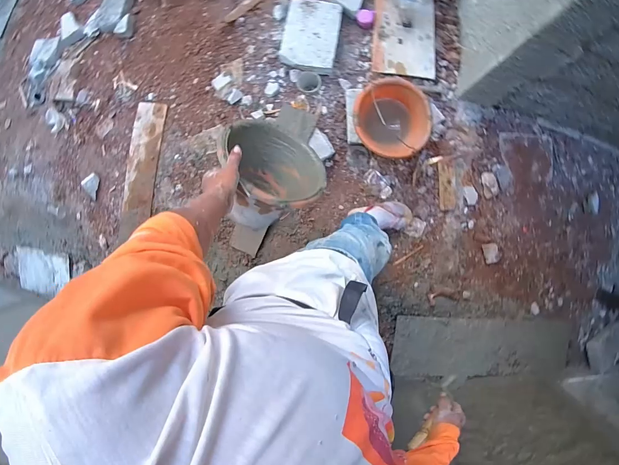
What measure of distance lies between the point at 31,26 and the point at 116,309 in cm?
231.0

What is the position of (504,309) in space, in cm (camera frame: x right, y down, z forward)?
(85.5, 33.4, 129.1)

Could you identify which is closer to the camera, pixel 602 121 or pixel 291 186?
pixel 291 186

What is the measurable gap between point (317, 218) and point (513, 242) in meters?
0.850

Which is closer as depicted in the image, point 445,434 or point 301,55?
point 445,434

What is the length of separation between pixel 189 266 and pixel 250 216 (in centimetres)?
49.6

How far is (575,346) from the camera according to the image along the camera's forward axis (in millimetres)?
1276

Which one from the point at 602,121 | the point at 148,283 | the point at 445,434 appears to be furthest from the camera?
the point at 602,121

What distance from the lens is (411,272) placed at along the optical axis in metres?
1.301

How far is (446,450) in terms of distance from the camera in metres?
0.464

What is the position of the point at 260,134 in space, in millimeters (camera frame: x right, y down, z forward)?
(-116, -235, 794)

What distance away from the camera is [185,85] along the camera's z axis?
1239 mm

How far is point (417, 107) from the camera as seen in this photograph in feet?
3.340

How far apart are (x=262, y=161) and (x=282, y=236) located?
1.559ft

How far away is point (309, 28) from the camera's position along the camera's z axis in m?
1.123

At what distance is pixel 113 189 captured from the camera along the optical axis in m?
1.315

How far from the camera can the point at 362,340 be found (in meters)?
0.367

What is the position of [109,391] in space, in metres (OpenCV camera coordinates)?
(-0.073, 0.059, 0.100)

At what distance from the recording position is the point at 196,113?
1243 millimetres

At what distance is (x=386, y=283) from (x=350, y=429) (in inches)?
46.16

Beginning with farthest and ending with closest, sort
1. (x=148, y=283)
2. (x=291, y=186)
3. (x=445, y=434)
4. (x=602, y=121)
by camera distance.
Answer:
(x=602, y=121), (x=291, y=186), (x=445, y=434), (x=148, y=283)

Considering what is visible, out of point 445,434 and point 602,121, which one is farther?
point 602,121

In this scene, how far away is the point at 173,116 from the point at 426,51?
1043mm
